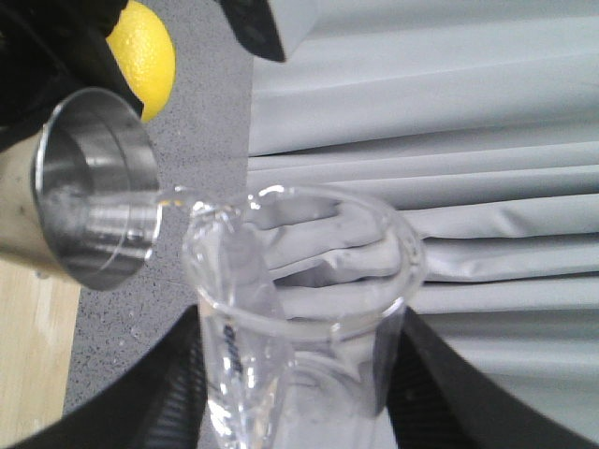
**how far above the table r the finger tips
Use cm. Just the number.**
21.0

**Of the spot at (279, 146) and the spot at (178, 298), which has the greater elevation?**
spot at (279, 146)

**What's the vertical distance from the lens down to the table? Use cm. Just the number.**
23.8

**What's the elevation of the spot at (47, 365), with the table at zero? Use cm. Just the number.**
1.9

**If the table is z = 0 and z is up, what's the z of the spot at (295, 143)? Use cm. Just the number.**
7.0

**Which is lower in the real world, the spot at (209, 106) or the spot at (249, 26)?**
spot at (209, 106)

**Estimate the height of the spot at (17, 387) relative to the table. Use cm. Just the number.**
1.9

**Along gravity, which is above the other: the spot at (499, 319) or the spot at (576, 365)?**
spot at (576, 365)

